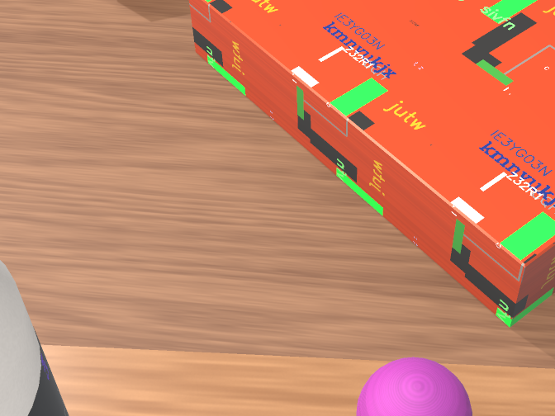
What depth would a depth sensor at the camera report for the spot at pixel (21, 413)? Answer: ~24.1 cm
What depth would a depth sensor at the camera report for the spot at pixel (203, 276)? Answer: ~41.9 cm
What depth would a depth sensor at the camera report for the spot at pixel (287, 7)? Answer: ~46.4 cm
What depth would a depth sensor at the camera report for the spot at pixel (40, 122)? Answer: ~48.0 cm
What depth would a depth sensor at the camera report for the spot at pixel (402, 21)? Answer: ~45.5 cm
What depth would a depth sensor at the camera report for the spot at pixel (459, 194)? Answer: ~38.9 cm
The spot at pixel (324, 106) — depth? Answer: ~42.6 cm
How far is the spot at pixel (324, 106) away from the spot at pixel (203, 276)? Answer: ~8.7 cm
